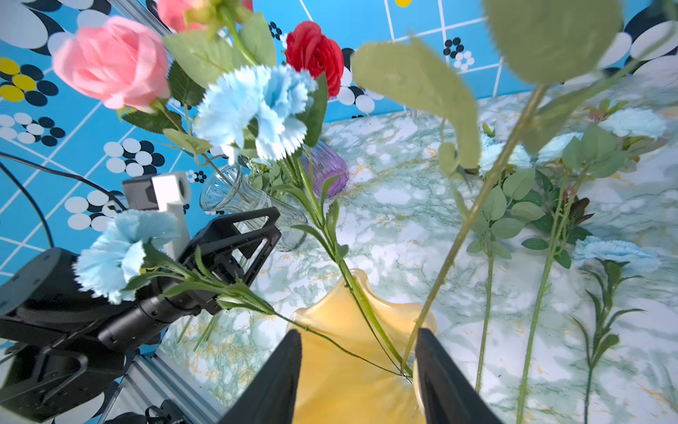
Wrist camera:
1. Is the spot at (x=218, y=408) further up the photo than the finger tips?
No.
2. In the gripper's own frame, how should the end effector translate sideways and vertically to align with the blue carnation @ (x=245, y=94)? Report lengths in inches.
Move 2.2 in left and 3.2 in up.
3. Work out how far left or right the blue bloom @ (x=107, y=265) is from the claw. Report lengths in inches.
Best guess: 6.3 in left.
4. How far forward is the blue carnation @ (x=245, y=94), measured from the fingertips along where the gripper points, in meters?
Still 0.067 m.
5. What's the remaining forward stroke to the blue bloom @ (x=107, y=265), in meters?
Close to 0.057 m.
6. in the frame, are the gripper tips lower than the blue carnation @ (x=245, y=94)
Yes.
